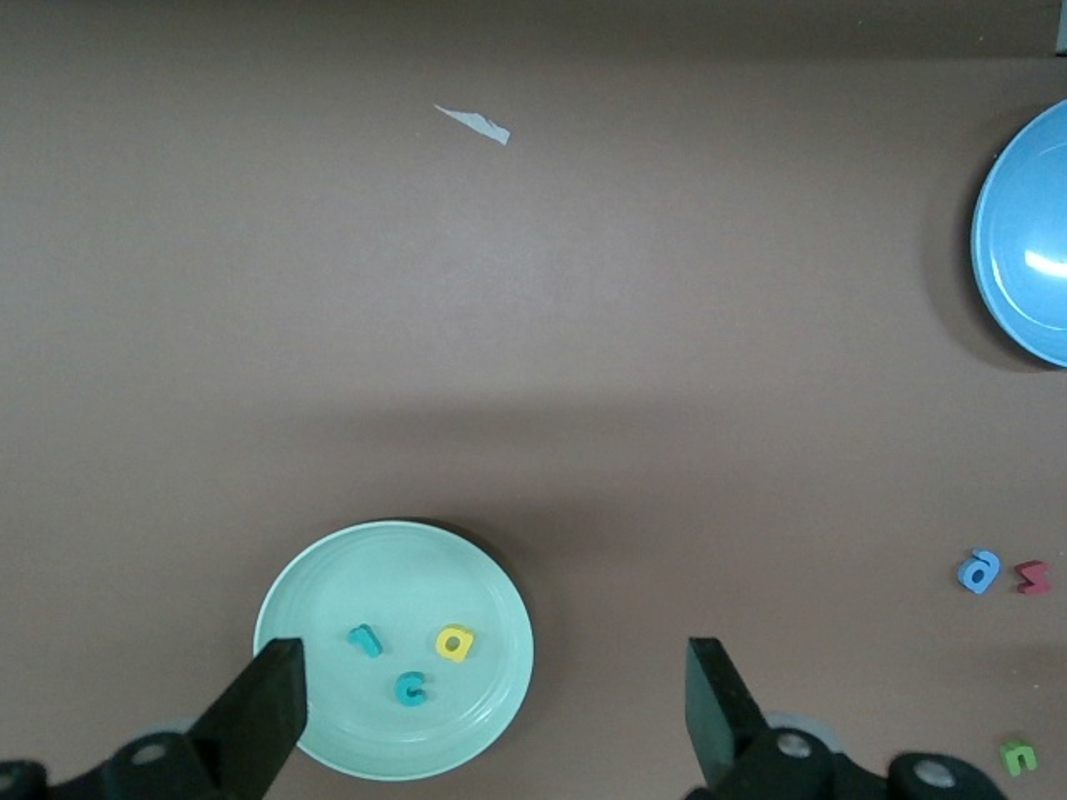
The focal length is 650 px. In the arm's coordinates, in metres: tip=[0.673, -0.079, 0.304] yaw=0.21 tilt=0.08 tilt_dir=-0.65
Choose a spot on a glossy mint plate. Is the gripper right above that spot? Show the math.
Glossy mint plate: at (409, 699)
Spot straight below the gripper: (502, 429)
Gap right in the image ≈ -0.075 m
Gap up in the image ≈ -0.199 m
Image right, in the arm's axes = (cos(yaw), sin(yaw)) = (cos(0.21), sin(0.21)) = (0.978, 0.208)
Image up, in the arm's axes = (-sin(yaw), cos(yaw)) = (-0.208, 0.978)
Move = gap right × image right + gap up × image up = -0.075 × (0.978, 0.208) + (-0.199) × (-0.208, 0.978) = (-0.032, -0.210) m
New position = tip + move = (0.673, -0.079) + (-0.032, -0.210) = (0.641, -0.289) m
Length of the move = √((-0.032)² + (-0.210)²) = 0.212 m
Lined up (within 0.02 m)? 0.212 ≥ 0.02, so no
